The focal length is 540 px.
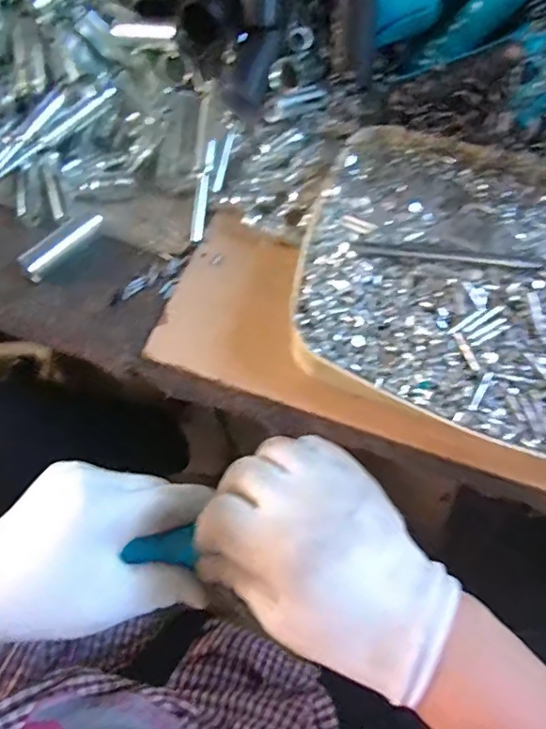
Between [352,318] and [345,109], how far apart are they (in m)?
0.216

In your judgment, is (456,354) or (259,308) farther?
(259,308)

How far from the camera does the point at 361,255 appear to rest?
372 millimetres

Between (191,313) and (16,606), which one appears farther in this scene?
(191,313)

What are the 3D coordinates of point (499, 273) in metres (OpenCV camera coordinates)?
(0.153, -0.061, 0.365)

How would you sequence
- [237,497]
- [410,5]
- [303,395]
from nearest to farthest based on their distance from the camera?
[237,497] < [303,395] < [410,5]

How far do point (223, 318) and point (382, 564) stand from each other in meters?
0.243

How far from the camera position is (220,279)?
0.440m

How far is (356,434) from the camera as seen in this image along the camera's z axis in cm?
39.0

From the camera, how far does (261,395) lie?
0.398 metres

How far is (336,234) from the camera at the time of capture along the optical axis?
1.277 feet

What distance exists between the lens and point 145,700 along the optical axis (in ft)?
0.994

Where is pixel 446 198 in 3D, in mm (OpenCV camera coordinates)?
(130, -124, 403)

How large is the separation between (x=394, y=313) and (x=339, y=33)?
23.9 centimetres

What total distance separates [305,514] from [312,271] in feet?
0.639

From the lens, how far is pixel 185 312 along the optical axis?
42.5cm

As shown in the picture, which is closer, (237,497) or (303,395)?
(237,497)

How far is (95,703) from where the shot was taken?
0.950 feet

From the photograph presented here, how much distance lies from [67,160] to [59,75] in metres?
0.074

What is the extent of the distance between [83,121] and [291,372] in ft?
0.992

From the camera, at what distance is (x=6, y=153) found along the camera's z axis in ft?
1.564

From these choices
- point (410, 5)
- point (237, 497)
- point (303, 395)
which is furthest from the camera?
point (410, 5)

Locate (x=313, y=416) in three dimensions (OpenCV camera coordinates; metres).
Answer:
(0.029, 0.038, 0.391)
